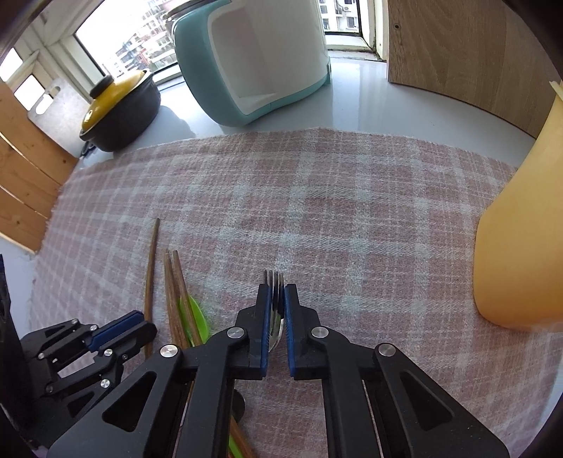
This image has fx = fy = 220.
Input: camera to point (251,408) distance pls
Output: 4.4 in
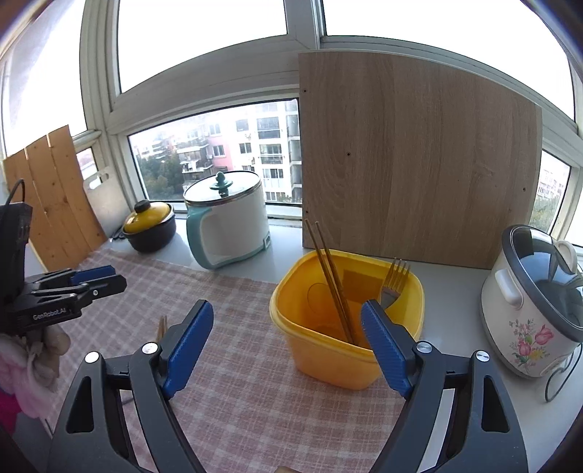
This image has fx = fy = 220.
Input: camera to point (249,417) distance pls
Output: 8.6 in
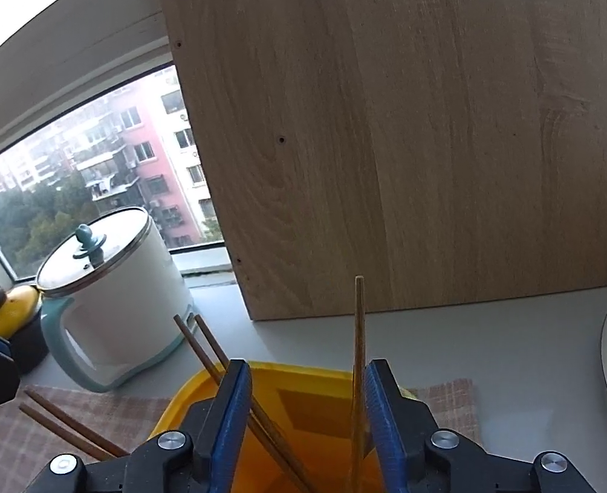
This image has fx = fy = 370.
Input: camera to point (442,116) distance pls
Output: 12.1 in
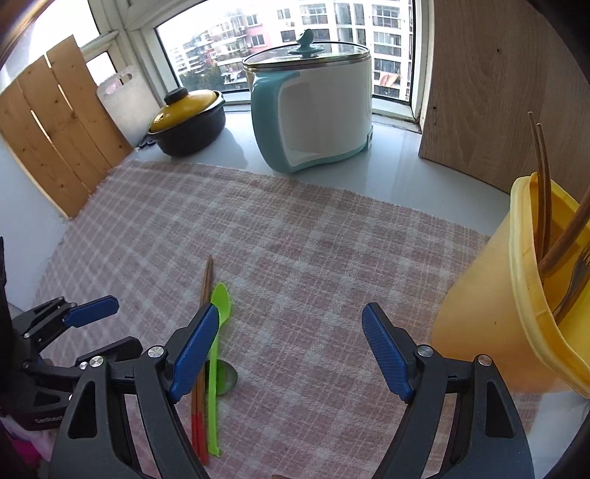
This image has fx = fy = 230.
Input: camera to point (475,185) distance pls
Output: 9.6 in
